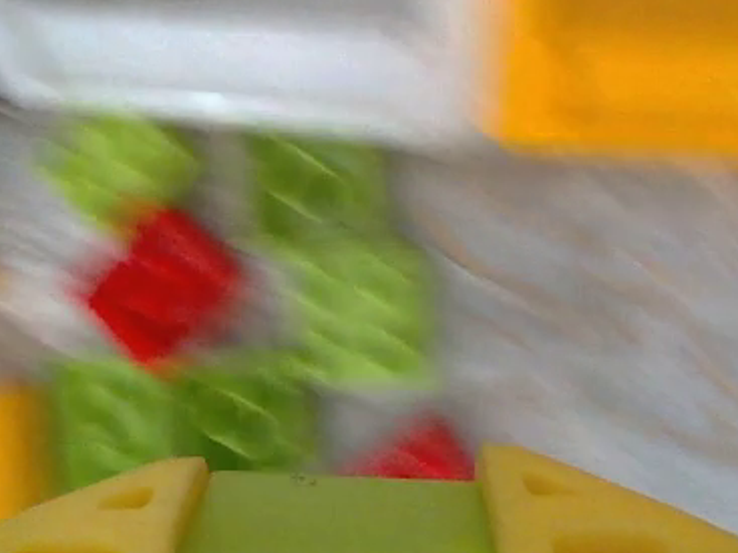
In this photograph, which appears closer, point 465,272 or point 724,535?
point 724,535

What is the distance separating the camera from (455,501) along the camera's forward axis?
0.084 meters

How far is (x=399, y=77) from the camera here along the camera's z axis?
6.28 inches

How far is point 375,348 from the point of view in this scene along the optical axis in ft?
0.604

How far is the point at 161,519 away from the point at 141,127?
138 millimetres

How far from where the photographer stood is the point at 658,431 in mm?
193

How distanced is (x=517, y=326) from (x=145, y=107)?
0.346ft

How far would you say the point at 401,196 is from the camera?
0.202 m

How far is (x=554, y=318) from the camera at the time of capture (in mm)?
196

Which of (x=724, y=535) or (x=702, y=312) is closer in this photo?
(x=724, y=535)

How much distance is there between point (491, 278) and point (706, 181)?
0.180 feet

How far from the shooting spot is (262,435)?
19.3 cm

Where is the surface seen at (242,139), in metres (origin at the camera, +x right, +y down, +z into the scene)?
(-0.031, -0.033, 0.188)

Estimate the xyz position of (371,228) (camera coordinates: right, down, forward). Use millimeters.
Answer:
(0, -12, 184)

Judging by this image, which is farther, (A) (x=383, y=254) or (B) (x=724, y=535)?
(A) (x=383, y=254)

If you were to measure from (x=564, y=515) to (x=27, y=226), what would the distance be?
194 mm

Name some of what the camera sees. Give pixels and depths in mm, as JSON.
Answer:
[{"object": "green brick", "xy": [336, 535], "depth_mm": 79}]

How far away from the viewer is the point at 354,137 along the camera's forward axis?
0.180 m
